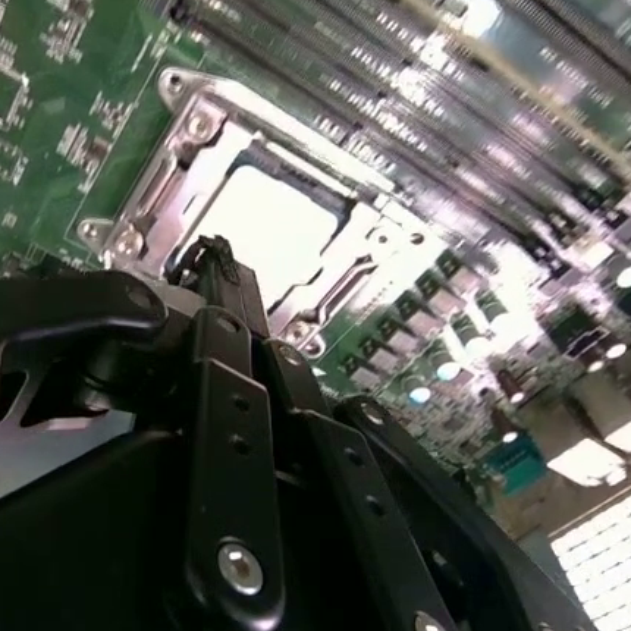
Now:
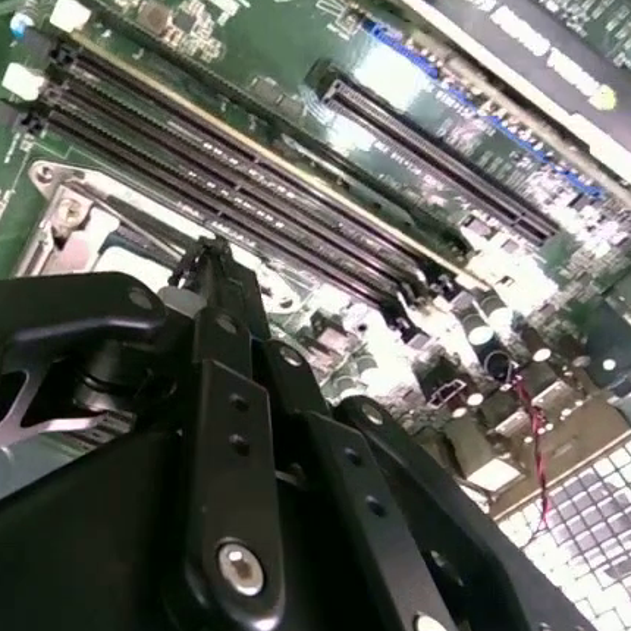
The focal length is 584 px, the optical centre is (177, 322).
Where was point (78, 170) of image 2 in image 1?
[210, 80]
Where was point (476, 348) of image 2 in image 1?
[623, 292]
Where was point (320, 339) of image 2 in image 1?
[452, 280]
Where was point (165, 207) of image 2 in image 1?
[301, 123]
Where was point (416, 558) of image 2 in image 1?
on the gripper
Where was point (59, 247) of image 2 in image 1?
[183, 167]
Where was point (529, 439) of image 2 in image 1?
out of view
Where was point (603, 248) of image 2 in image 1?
out of view
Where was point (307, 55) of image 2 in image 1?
out of view
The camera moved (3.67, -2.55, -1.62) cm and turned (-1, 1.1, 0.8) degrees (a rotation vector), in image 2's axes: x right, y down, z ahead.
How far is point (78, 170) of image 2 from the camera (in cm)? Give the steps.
Same point in image 1: (210, 80)
Lens distortion: small
With the camera's turn undone = (210, 80) rotated by (1, -1.1, -0.8) degrees = (195, 68)
Shift in x = 195 - 78 = 117 px
Pixels from centre = 195 - 177 = 18 px
Depth = (focal length * move right - pixels from centre * move ahead) / shift = (584 * 3.67 - 18 * (-1.62)) / 117 = (2143.28 - (-29.16)) / 117 = 2172.44 / 117 = 18.6 cm
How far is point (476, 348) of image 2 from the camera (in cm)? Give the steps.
Same point in image 1: (623, 292)
Lens distortion: too large to triangulate
Depth by eye ~ 22.3 cm
